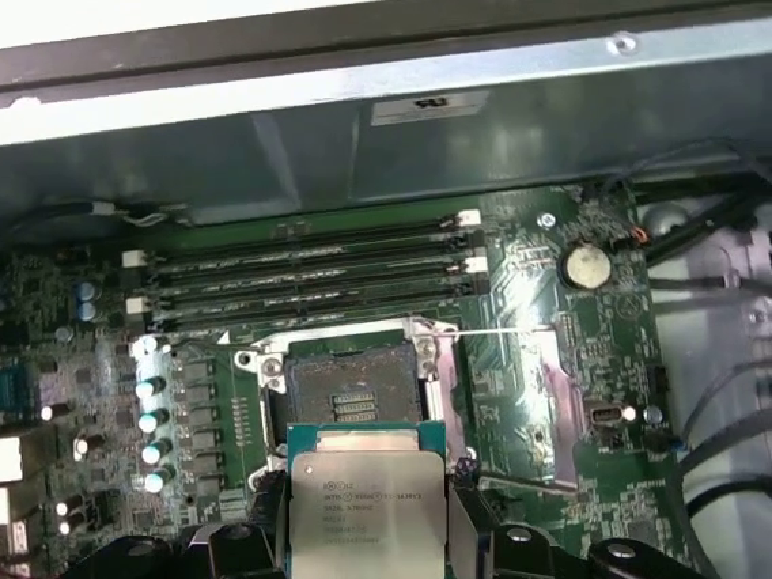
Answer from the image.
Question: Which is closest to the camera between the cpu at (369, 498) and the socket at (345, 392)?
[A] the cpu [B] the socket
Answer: [A]

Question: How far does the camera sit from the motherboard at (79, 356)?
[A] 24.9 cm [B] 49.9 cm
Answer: [A]

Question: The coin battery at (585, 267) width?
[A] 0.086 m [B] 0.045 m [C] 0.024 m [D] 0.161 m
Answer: [C]

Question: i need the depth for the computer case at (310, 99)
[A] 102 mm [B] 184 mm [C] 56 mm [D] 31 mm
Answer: [A]

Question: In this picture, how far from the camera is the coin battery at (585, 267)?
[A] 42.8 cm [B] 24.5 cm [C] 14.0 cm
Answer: [B]

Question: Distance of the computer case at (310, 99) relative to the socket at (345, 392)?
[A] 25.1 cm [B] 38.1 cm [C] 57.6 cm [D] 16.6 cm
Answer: [D]

